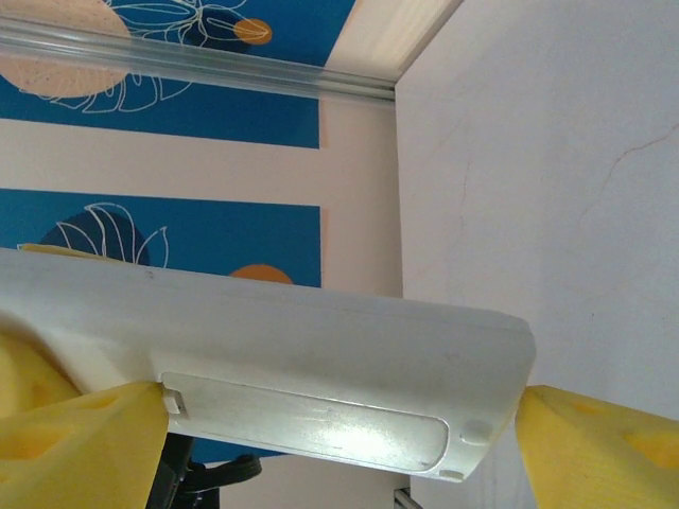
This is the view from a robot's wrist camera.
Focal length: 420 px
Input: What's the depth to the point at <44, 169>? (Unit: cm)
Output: It's 62.7 cm away.
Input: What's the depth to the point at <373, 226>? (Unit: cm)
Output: It's 77.4 cm away.
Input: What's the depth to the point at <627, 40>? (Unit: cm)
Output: It's 33.0 cm away.
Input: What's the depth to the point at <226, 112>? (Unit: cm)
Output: It's 72.5 cm away.
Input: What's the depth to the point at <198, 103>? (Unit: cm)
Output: It's 71.2 cm away.
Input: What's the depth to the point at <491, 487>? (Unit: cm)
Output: It's 47.3 cm away.
